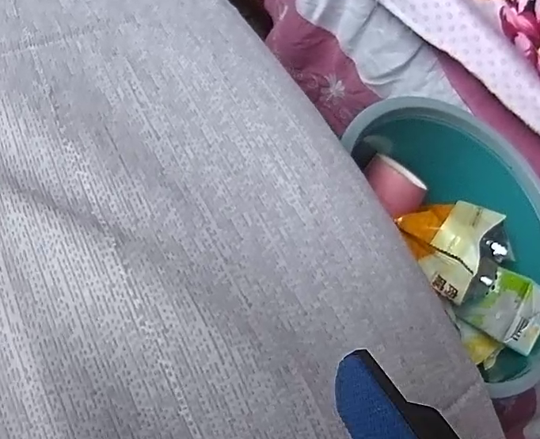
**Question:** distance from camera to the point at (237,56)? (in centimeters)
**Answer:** Its depth is about 26.2 centimeters.

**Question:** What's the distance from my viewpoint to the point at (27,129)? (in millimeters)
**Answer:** The point at (27,129) sits about 201 millimeters away.

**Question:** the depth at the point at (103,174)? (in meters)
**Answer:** The depth is 0.201 meters.

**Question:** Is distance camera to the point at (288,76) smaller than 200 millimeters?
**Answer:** No

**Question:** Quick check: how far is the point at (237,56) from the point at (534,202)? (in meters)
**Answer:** ~0.297 meters

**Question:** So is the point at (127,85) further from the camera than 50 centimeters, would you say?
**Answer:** No

